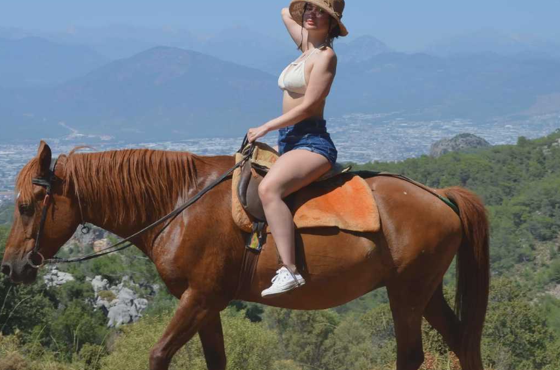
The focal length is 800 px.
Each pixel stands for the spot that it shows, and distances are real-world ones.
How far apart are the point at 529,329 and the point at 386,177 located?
26769mm

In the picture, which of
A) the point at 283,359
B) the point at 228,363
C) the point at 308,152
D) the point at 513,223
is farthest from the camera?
the point at 513,223

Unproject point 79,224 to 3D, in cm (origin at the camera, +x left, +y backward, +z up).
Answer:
(156, -635, -31)

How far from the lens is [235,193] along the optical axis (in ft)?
19.7

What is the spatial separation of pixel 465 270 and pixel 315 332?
31639 mm

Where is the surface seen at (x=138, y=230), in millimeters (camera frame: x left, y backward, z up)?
(1090, -6250, -352)

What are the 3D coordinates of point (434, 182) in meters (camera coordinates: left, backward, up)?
(-14.16, -73.33, 0.20)

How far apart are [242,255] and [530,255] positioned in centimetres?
5838

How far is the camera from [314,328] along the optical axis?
37.8 metres

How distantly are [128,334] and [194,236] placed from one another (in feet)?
29.5

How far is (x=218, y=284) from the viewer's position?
5.92 meters

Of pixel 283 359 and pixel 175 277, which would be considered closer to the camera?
pixel 175 277

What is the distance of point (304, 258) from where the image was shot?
594 centimetres

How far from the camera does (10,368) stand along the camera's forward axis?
468 inches

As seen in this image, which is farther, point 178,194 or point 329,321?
point 329,321

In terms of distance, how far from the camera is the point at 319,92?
5891 millimetres

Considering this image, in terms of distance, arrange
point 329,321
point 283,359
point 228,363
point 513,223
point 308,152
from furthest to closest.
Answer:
point 513,223, point 329,321, point 283,359, point 228,363, point 308,152

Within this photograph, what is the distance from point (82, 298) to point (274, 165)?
32.7 meters

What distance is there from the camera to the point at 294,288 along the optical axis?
231 inches

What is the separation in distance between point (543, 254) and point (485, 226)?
57838 millimetres

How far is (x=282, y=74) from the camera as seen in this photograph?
239 inches

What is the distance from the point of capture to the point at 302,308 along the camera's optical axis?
6.26 m
